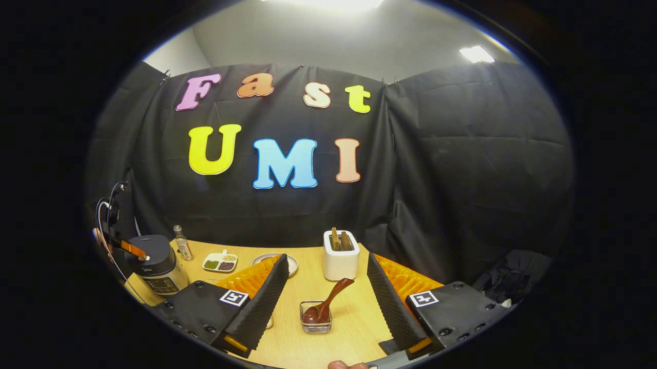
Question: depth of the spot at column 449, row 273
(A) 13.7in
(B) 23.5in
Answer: B

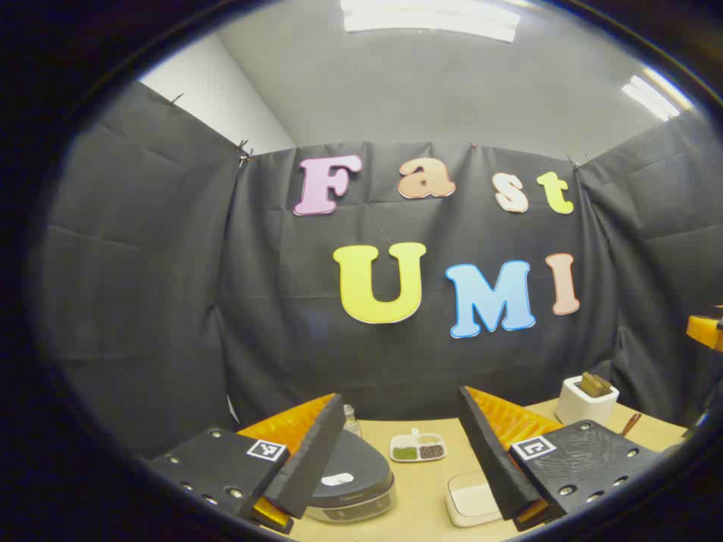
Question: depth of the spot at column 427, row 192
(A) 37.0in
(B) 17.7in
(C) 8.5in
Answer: A

